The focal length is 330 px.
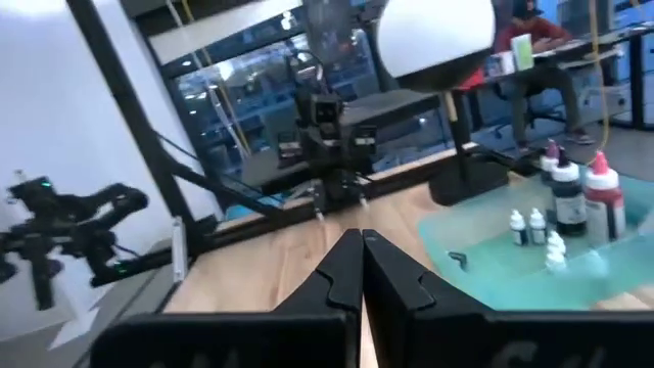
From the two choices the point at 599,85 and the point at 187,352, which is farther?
the point at 599,85

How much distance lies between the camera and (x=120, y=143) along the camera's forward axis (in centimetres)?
282.2

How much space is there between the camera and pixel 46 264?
66.3 centimetres

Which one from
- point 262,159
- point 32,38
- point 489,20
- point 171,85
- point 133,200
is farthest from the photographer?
point 171,85

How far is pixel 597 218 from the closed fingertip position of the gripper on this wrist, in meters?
0.404

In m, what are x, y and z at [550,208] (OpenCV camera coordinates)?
(0.309, 0.033, 0.468)

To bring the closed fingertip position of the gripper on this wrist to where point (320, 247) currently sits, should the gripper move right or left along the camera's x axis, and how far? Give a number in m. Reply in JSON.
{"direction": "left", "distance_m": 0.035}

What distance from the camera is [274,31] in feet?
10.600

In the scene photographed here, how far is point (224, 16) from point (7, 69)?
5.437 ft

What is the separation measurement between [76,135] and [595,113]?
4232 mm

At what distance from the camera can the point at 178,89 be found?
130.53 inches

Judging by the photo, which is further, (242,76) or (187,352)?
(242,76)

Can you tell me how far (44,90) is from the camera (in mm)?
2408

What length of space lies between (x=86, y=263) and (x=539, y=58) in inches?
114.92

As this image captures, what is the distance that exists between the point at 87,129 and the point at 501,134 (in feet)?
12.207

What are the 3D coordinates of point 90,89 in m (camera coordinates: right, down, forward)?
(-1.984, -0.779, 2.678)

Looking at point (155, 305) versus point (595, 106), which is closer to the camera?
point (155, 305)

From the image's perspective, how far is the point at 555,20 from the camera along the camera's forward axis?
2633 mm

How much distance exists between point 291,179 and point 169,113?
8.825 ft

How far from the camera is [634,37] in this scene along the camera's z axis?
7.985 feet

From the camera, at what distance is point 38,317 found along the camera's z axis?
7.768 ft

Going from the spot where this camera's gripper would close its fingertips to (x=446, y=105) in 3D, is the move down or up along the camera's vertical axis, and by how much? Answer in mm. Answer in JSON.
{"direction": "up", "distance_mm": 171}

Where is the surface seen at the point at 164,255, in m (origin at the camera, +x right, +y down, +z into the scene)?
(-0.408, 0.170, 0.795)

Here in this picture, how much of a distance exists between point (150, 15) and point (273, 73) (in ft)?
3.861

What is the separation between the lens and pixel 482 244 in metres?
0.484

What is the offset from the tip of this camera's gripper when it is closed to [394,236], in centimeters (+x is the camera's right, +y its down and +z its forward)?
(10.0, 7.4, 48.3)

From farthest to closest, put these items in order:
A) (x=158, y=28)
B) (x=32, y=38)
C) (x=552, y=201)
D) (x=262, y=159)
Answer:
1. (x=158, y=28)
2. (x=32, y=38)
3. (x=262, y=159)
4. (x=552, y=201)
